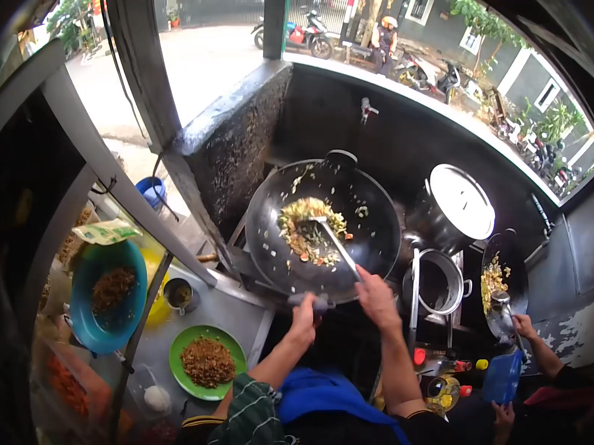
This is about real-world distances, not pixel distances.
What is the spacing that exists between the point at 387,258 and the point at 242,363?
1.718ft

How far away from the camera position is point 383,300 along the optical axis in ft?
1.42

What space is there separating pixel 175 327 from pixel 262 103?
0.73 m

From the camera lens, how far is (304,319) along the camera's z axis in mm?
457

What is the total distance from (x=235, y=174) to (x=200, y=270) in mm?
326

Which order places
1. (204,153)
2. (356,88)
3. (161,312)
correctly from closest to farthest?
(204,153), (161,312), (356,88)

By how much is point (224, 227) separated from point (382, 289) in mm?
532

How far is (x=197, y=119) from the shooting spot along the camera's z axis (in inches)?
19.16

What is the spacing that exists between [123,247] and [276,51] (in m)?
0.78

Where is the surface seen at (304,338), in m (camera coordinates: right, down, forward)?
(0.015, 0.239, 0.430)

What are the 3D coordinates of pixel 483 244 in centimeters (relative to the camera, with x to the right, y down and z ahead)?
(84.6, 8.8, 77.5)

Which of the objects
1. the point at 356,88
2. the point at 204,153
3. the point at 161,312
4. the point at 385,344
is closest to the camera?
the point at 385,344

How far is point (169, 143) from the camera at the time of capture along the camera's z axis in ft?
1.43

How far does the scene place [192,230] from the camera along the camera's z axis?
62.68 inches

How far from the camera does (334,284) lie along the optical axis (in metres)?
0.66

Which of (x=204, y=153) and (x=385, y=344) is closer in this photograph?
(x=385, y=344)

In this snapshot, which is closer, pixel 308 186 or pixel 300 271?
pixel 300 271

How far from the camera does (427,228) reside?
765mm

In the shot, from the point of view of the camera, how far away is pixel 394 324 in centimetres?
39.8

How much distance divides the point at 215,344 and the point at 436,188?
0.86m

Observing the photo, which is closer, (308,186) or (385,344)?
(385,344)

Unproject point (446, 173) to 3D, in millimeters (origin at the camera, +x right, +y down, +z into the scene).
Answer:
(558, -189, 707)

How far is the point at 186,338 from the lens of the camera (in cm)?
55.1
